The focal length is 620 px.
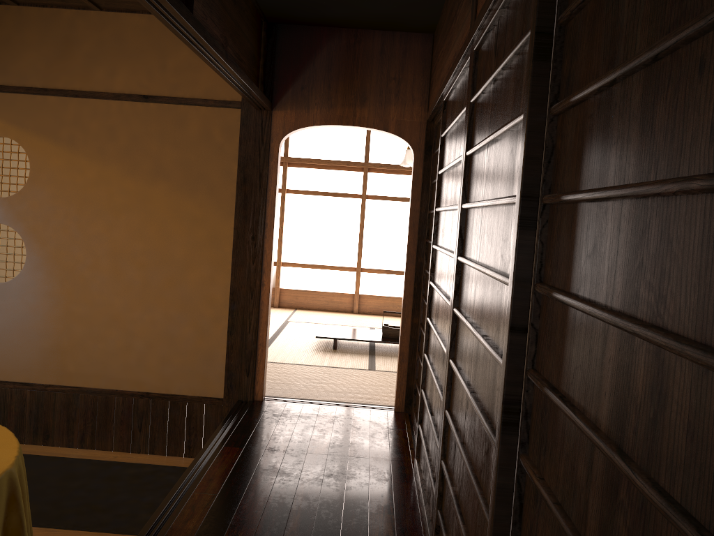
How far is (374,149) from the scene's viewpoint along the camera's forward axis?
12.6 m

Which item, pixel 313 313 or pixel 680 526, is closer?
pixel 680 526

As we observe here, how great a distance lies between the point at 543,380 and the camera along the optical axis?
127 cm

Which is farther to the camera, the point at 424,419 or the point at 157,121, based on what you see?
the point at 157,121

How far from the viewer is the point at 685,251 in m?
0.75

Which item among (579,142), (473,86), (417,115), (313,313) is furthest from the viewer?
(313,313)

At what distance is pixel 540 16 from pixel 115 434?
408 centimetres

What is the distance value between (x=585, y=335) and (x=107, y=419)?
4.05 m

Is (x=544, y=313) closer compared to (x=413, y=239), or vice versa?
(x=544, y=313)

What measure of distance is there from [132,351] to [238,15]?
2373 mm

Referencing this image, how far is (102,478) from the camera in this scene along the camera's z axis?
3.92 metres

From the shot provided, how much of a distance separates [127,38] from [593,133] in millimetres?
3882

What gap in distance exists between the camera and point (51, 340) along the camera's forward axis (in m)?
4.33

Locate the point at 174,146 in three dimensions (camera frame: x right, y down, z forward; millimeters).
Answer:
(-1249, -706, 4233)

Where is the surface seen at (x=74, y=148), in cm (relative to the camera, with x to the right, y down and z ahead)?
(-194, -70, 425)

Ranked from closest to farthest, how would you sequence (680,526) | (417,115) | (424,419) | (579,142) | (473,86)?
(680,526)
(579,142)
(473,86)
(424,419)
(417,115)

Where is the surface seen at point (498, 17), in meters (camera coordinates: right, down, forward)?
(0.43, -0.70, 1.87)

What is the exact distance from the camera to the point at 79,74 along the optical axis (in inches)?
166

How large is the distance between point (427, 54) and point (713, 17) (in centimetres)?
362

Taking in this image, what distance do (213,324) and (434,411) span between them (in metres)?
2.03

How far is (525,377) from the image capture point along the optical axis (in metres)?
1.37

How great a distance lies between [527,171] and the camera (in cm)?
135

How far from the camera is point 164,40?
4.20m
